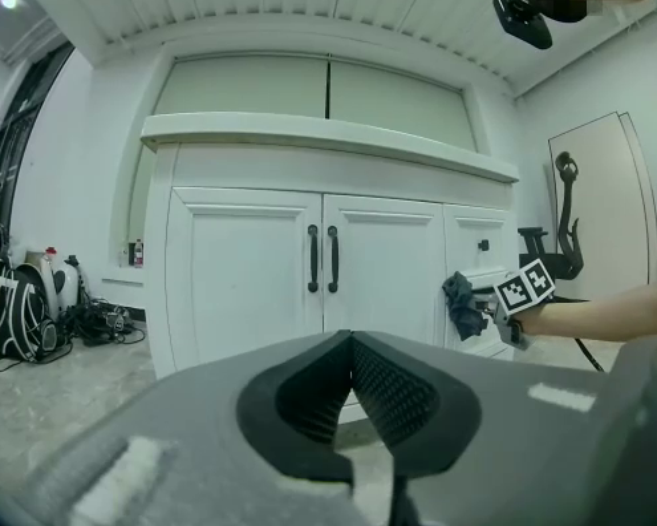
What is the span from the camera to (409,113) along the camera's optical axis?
62.05 inches

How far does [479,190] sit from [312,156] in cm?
45.9

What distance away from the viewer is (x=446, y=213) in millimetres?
417

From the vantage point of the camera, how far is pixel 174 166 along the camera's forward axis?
0.980 feet

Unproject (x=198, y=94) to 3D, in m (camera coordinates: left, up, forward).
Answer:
(1.243, 1.481, 1.285)

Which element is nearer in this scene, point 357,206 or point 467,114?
point 357,206

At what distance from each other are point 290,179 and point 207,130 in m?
0.176

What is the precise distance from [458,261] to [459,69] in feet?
9.142

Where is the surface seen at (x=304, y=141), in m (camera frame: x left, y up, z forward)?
(0.048, 0.223, 0.328)

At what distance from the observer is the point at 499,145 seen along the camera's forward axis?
1575 millimetres

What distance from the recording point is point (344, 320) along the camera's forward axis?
0.382 metres

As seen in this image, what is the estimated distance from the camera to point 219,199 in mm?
323

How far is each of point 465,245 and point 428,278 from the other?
0.474ft

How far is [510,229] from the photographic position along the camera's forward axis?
47.0 centimetres

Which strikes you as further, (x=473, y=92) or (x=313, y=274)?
(x=473, y=92)

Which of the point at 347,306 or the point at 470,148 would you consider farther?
the point at 470,148

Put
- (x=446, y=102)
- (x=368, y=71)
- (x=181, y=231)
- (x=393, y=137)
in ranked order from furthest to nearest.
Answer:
(x=446, y=102)
(x=368, y=71)
(x=393, y=137)
(x=181, y=231)

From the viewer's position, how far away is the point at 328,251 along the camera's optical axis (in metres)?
0.368

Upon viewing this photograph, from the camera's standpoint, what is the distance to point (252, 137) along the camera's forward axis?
30.8 cm

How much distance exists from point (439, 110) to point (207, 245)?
2.543 m

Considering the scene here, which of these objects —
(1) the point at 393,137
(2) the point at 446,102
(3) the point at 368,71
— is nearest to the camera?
(1) the point at 393,137

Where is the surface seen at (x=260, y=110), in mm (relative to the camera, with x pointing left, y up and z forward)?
(609, 1276, 1384)

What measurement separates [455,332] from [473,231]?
0.264m
